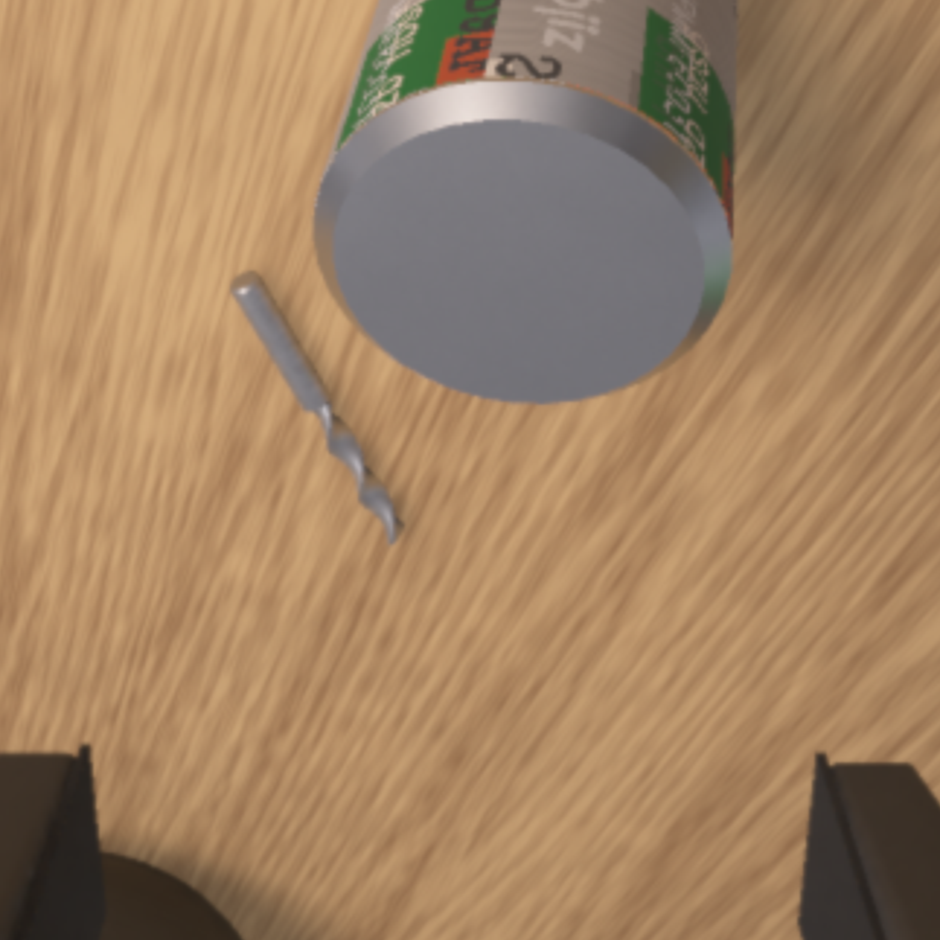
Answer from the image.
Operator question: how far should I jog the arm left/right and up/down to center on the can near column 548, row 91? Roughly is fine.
The move is 1 inch right and 1 inch up.

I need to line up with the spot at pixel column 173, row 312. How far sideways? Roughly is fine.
About 3 inches left, I think.

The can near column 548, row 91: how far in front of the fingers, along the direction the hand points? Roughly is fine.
5 inches ahead.

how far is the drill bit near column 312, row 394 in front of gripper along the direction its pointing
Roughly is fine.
Close to 12 inches.

